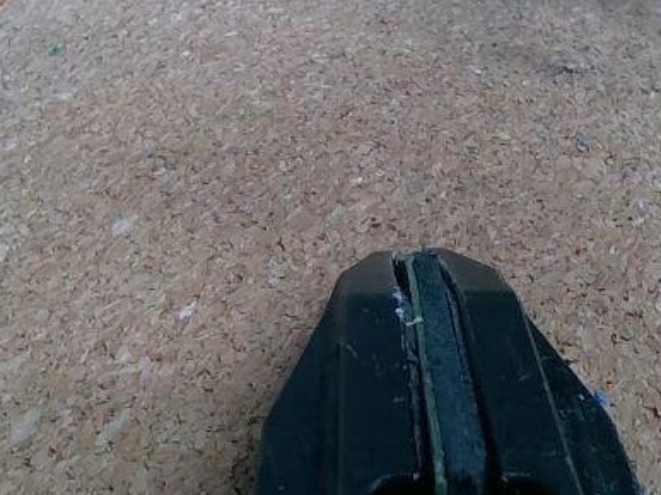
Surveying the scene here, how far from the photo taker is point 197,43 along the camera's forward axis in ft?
0.529

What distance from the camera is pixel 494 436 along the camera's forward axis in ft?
0.201

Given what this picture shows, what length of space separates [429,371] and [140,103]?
106 millimetres

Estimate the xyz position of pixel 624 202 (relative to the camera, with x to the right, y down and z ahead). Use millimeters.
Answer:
(53, -8, 120)

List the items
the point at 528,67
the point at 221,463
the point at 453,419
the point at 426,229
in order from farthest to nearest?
the point at 528,67 → the point at 426,229 → the point at 221,463 → the point at 453,419

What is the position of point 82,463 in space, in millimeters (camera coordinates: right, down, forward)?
(-36, 31, 98)

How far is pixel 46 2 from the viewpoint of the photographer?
7.09 inches

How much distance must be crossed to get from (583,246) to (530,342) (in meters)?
0.048

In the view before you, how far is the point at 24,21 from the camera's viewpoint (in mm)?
175

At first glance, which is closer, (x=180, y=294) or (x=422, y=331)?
(x=422, y=331)

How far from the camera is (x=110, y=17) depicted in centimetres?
17.2

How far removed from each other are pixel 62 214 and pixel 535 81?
10.1 cm

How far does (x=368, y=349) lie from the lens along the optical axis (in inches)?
2.75

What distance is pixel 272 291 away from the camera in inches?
4.48

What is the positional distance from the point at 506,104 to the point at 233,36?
69 millimetres

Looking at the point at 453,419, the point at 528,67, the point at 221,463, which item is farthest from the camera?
the point at 528,67

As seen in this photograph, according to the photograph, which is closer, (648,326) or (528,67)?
(648,326)

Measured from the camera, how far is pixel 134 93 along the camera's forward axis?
151 millimetres

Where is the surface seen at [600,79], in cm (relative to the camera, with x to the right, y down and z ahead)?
(5.8, -3.6, 14.2)

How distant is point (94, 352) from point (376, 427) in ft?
0.206

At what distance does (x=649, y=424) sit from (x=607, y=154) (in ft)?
0.181

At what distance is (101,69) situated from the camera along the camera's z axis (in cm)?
15.8

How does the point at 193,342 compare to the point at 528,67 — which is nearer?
the point at 193,342
